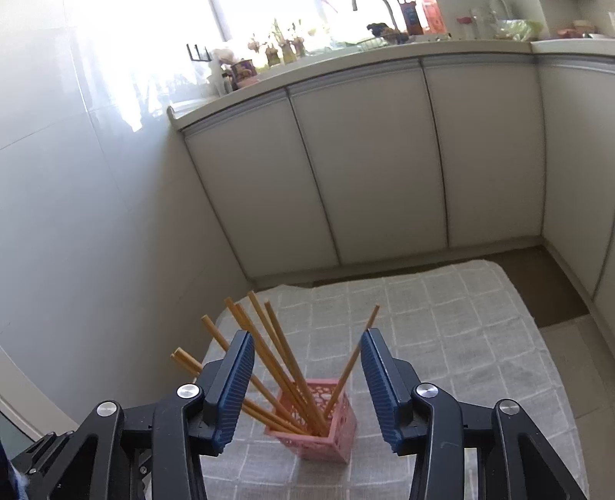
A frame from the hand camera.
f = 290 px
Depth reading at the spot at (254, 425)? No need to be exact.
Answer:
It's about 36 centimeters away.
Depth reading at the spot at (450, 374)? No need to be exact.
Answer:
33 centimeters or so.
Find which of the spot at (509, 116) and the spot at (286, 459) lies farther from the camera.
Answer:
The spot at (509, 116) is farther.
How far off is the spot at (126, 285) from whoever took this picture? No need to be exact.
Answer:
Looks like 58 centimeters.
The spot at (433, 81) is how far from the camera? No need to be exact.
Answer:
Estimated at 62 centimeters.
